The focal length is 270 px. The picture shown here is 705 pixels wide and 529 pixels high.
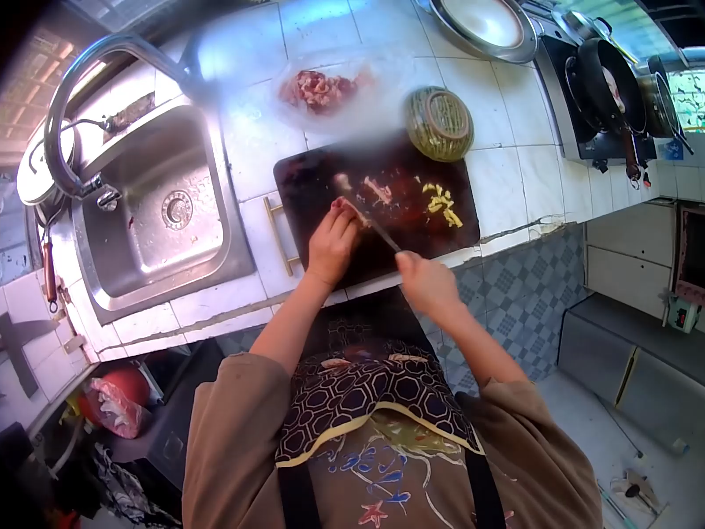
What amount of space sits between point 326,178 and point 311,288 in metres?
0.190

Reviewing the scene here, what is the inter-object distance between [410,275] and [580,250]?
1.858 m

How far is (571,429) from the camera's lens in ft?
3.477

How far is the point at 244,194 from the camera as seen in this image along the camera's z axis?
1.532 feet

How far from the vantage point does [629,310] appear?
136.1 cm

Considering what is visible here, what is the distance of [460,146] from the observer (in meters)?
0.436

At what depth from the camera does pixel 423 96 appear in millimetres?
415

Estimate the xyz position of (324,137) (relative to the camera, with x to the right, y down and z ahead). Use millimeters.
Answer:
(-55, -231, 458)

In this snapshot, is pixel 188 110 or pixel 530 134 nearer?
pixel 188 110

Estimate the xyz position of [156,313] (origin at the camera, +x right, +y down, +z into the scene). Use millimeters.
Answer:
(-447, 105, 489)

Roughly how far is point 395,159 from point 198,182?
20.97 inches

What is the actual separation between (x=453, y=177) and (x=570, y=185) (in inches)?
15.74

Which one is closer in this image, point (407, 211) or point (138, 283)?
point (407, 211)

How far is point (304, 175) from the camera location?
0.452 metres

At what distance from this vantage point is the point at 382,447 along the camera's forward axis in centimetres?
21.5

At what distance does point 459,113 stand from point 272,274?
0.466 metres

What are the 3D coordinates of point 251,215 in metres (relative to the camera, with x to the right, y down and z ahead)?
(-0.188, -0.091, 0.475)

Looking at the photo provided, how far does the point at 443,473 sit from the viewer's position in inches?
7.37

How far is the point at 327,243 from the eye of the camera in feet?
1.409

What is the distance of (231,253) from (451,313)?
39.8cm
